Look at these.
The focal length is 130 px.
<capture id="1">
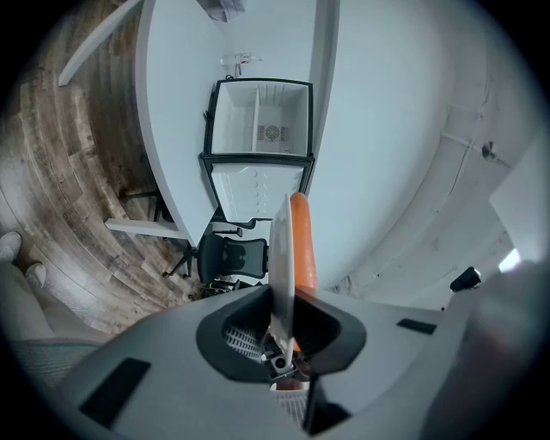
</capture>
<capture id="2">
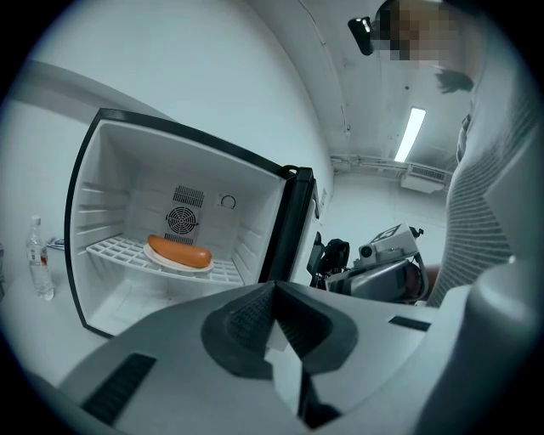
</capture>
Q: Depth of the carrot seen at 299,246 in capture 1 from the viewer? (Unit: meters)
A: about 0.12m
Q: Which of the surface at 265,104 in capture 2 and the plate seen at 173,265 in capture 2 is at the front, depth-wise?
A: the plate seen at 173,265 in capture 2
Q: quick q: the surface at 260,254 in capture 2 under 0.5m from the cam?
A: yes
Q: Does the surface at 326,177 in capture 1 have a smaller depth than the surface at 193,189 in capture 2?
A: no
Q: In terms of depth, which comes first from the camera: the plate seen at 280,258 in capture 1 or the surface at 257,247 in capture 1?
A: the plate seen at 280,258 in capture 1
